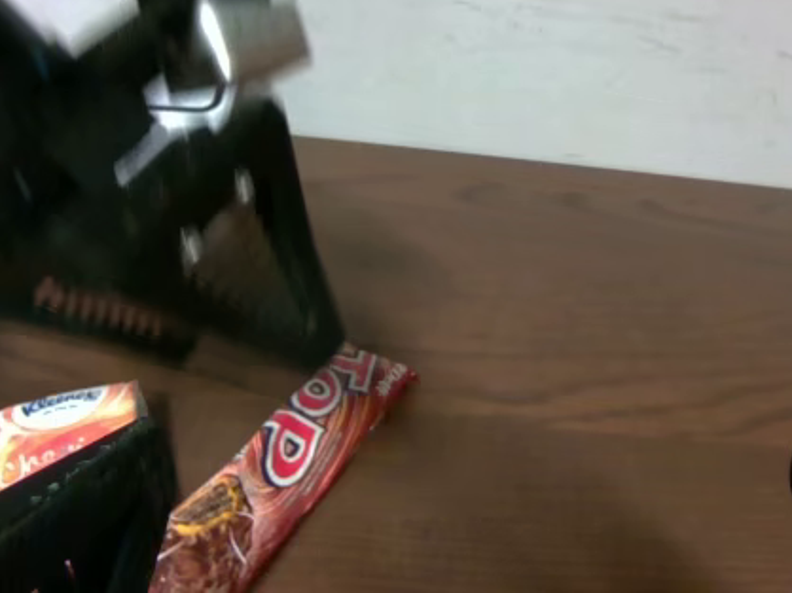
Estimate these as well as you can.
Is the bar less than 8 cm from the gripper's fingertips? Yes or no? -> No
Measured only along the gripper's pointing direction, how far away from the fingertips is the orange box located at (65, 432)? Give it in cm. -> 12.0 cm
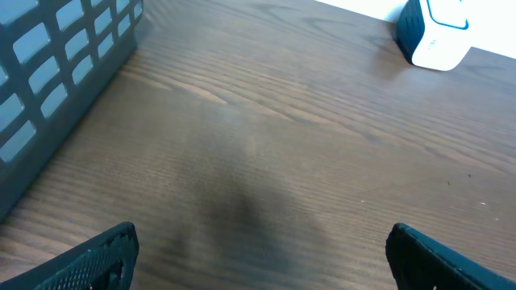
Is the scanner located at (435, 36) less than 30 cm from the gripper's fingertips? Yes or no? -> No
